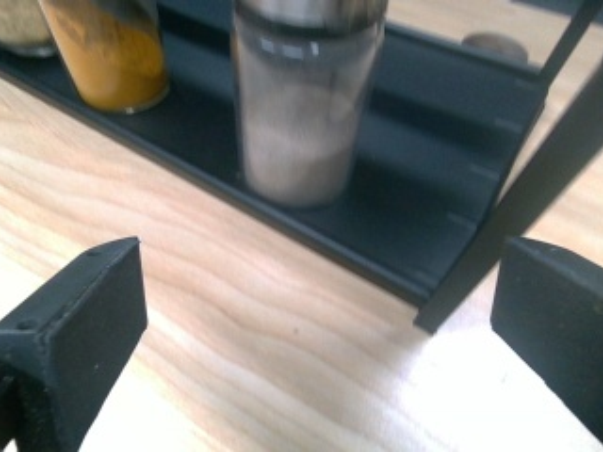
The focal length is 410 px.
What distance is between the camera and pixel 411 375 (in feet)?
0.57

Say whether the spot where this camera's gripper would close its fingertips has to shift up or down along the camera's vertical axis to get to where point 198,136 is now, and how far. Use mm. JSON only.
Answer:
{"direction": "up", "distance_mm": 58}

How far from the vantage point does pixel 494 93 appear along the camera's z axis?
27.0 centimetres

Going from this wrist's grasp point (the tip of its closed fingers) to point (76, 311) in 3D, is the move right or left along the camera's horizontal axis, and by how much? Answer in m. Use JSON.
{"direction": "left", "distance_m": 0.038}

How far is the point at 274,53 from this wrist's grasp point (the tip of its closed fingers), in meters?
0.07

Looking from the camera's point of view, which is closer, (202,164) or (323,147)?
(323,147)

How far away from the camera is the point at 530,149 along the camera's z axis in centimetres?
25.8

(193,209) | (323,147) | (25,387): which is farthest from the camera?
(193,209)

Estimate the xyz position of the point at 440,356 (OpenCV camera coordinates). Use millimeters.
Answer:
(59, 56, 179)

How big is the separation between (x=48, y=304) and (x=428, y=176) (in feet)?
0.65

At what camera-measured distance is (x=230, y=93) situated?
0.842ft

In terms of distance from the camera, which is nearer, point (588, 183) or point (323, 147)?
point (323, 147)

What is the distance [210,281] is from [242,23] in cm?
11.2

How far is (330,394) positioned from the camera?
167 millimetres

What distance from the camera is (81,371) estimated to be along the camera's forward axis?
0.212 ft

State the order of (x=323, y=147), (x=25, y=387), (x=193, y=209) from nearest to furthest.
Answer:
1. (x=25, y=387)
2. (x=323, y=147)
3. (x=193, y=209)

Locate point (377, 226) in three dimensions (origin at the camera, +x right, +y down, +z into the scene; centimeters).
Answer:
(3.7, 0.0, 20.2)

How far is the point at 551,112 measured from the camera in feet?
0.93

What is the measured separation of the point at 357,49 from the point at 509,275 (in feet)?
0.31

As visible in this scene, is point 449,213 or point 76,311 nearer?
point 76,311

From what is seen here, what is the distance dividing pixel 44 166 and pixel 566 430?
0.28 meters

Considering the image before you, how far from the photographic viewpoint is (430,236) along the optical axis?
20.0 centimetres

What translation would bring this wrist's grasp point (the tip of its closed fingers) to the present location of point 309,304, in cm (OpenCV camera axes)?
(0.1, 2.9, 7.7)

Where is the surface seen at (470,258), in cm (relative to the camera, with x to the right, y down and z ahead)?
(5.3, 1.0, 13.2)

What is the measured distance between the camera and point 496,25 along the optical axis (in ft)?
1.13

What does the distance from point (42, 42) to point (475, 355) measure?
0.30 meters

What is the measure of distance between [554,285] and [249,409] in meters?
0.12
